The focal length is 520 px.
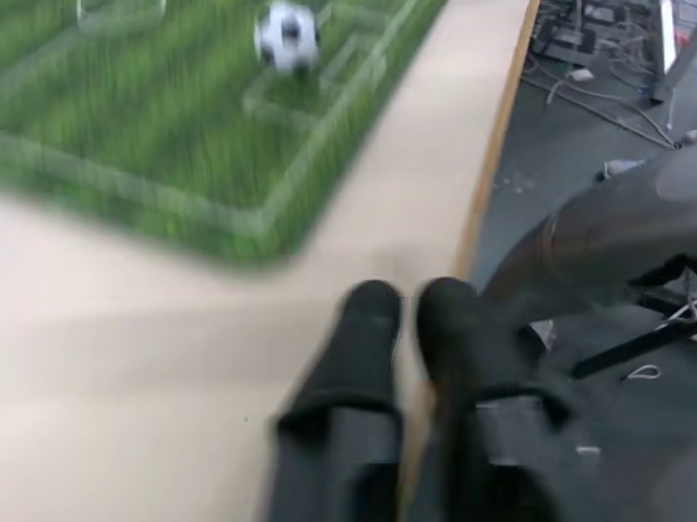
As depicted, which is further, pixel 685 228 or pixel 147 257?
pixel 685 228

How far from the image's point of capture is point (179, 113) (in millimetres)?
160

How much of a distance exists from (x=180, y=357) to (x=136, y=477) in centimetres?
2.6

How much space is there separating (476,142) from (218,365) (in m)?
0.104

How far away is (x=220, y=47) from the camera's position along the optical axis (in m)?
0.186

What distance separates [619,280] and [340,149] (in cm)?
35.6

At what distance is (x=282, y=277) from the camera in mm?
125

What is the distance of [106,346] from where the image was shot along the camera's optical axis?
11.5 centimetres

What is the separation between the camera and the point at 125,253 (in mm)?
129

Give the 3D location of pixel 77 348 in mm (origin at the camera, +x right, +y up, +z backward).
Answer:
(-60, -19, -115)

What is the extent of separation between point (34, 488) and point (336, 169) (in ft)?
0.342

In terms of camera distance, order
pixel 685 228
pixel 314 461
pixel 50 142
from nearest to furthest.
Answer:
pixel 314 461
pixel 50 142
pixel 685 228

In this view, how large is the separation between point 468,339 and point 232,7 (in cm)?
17.8

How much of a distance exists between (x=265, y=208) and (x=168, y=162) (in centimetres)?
3.3

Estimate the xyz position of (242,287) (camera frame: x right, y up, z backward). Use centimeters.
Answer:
(-2.5, -0.6, -12.3)

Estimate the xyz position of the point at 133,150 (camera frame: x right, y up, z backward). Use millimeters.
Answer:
(-61, 31, -148)

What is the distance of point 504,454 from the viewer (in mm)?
63

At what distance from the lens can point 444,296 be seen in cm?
9.7

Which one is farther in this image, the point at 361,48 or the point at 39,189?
the point at 361,48

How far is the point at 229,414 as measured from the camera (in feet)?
0.349

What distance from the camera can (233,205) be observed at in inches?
5.43

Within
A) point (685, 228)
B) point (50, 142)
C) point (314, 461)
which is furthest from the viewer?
point (685, 228)
